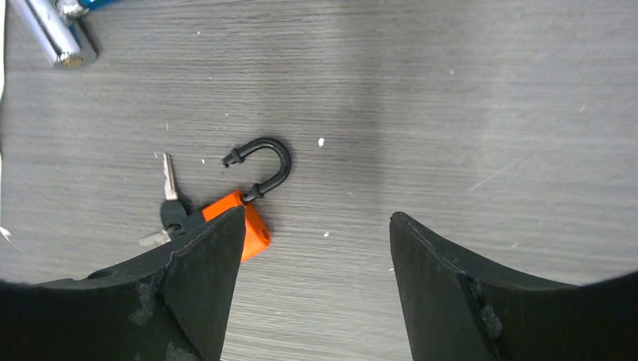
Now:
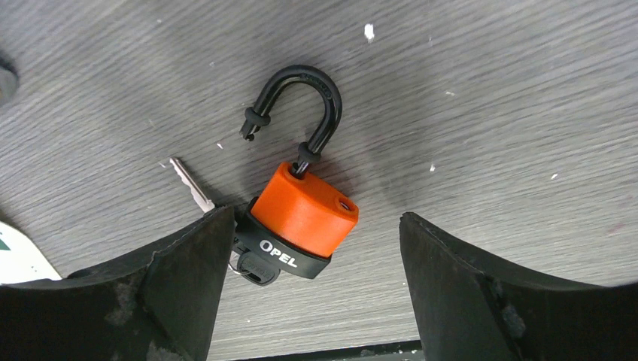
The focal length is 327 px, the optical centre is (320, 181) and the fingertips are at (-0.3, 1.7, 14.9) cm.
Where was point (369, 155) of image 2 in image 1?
[292, 209]
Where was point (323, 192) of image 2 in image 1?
[254, 220]
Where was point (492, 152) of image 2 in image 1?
[362, 239]
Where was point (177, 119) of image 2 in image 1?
[185, 132]
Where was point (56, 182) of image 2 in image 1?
[64, 128]
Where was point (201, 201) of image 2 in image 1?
[168, 191]
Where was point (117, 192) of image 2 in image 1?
[108, 157]
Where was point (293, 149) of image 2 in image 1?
[249, 185]
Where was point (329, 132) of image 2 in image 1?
[275, 185]
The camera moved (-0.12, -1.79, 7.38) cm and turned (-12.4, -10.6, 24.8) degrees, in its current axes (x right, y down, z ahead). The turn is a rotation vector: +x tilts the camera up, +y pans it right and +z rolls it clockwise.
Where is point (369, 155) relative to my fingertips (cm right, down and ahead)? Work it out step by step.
Match in image 1: (292, 209)
Lens distortion: small
Without the rotation = (292, 209) rotated by (12.4, 10.6, -24.8) degrees = (350, 136)
Parallax in x = 350 − 369 = -19 px
Pixels from centre = 350 − 320 = 30 px
Depth = (focal length × move right − pixels from centre × move ahead) / parallax = (327 × (-0.12) − 30 × 7.38) / (-19) = (-39.24 − 221.4) / (-19) = -260.64 / (-19) = 13.7 cm
Right of the camera = (x − centre x) × depth / focal length = (369 − 320) × 13.7 / 327 = 2.1 cm
Down from the camera = (y − centre y) × depth / focal length = (155 − 181) × 13.7 / 327 = -1.1 cm
From the fingertips = (right, down, depth) − fingertips = (2.1, -1.1, 13.7) − (-0.3, 1.7, 14.9) = (2.4, -2.8, -1.2) cm
Would the fingertips close on that exact spot? no
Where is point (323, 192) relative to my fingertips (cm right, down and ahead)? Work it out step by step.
Match in image 1: (254, 220)
Lens distortion: small
Without the rotation = (254, 220) rotated by (12.4, 10.6, -24.8) degrees = (321, 162)
Parallax in y = 162 − 192 = -30 px
Pixels from centre = 162 − 181 = -19 px
Depth = (focal length × move down − pixels from centre × move ahead) / parallax = (327 × (-1.79) − (-19) × 7.38) / (-30) = (-585.33 − (-140.22)) / (-30) = -445.11 / (-30) = 14.8 cm
Right of the camera = (x − centre x) × depth / focal length = (323 − 320) × 14.8 / 327 = 0.1 cm
Down from the camera = (y − centre y) × depth / focal length = (192 − 181) × 14.8 / 327 = 0.5 cm
From the fingertips = (right, down, depth) − fingertips = (0.1, 0.5, 14.8) − (-0.3, 1.7, 14.9) = (0.4, -1.2, -0.1) cm
Would the fingertips close on that exact spot? maybe
